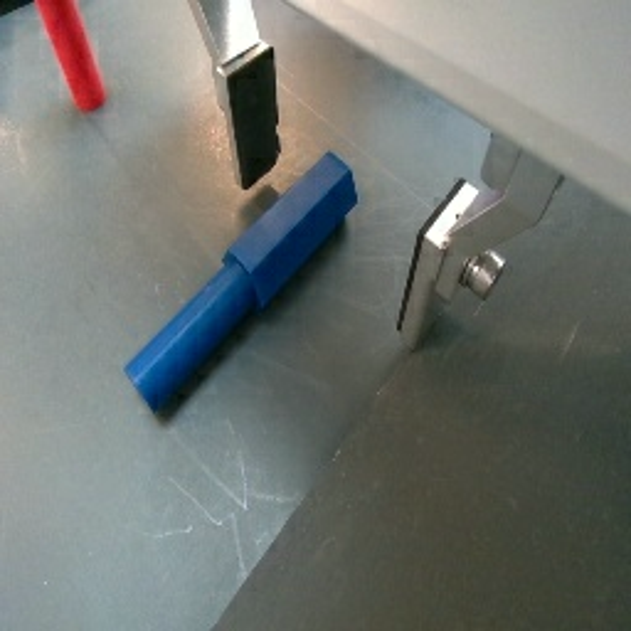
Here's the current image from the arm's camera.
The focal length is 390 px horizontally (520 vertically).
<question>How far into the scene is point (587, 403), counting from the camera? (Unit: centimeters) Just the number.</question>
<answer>8.0</answer>
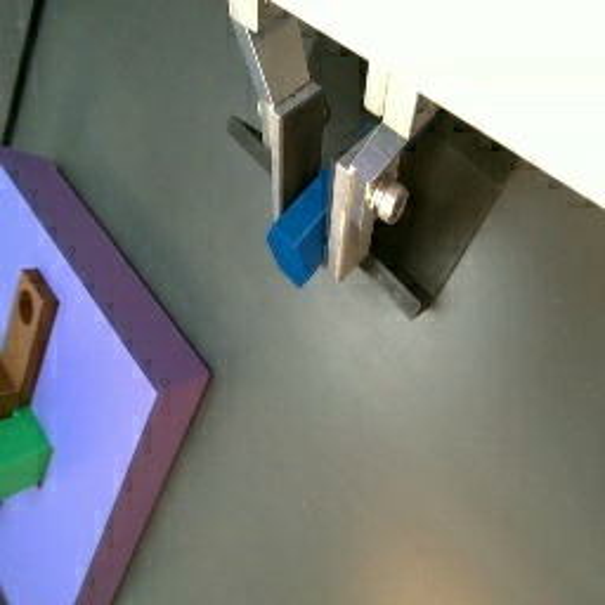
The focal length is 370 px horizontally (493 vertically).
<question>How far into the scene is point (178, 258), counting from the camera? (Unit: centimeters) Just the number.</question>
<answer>27.7</answer>
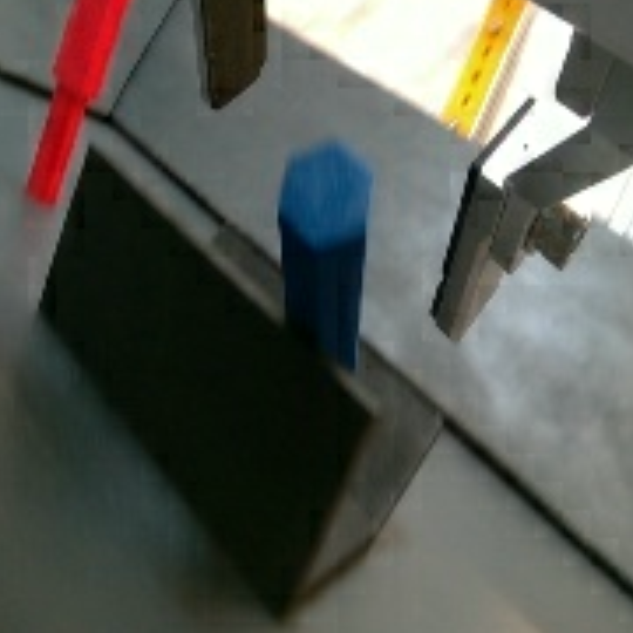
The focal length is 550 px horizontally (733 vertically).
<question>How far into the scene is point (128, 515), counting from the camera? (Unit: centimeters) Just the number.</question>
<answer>13.9</answer>
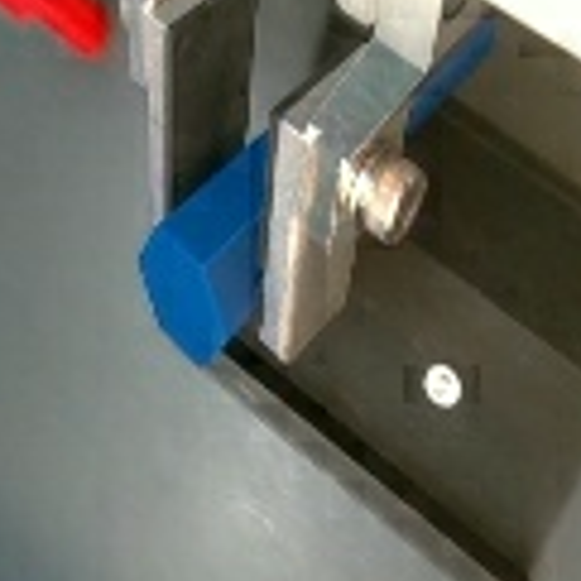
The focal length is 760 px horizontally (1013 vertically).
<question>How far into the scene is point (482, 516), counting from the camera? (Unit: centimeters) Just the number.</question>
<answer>25.0</answer>
